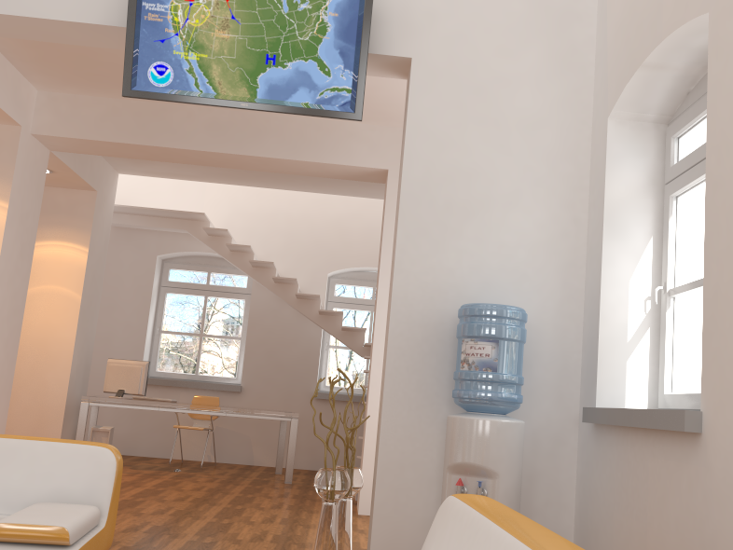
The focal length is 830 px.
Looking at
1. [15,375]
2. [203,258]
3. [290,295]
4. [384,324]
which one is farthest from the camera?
[203,258]

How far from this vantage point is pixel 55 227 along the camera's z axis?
30.4ft

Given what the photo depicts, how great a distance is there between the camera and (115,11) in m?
4.94

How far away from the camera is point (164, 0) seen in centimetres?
475

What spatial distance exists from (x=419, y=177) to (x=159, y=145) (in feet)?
10.9

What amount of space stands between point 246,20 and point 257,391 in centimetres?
692

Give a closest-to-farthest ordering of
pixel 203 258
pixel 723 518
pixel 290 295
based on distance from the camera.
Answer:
pixel 723 518
pixel 290 295
pixel 203 258

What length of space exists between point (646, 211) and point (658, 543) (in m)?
1.91

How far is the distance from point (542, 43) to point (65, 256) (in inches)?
244

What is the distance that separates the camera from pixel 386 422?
463 centimetres

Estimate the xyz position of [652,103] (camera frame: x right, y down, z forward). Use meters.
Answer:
(1.57, -0.94, 4.46)

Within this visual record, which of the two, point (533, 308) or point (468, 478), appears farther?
point (533, 308)

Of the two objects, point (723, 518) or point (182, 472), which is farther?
point (182, 472)

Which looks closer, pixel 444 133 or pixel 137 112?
pixel 444 133

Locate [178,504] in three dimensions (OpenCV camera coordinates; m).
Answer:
(-1.49, 1.83, 6.67)

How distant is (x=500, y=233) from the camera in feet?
15.8

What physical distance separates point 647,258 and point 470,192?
1.07m

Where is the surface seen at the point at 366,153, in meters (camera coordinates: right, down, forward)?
(0.01, -1.09, 7.40)

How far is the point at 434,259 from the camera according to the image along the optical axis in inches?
188

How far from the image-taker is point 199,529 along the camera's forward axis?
18.4 feet

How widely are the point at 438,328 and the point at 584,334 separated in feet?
2.75

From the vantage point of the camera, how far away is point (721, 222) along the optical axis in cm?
305

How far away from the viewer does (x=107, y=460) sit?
11.5ft
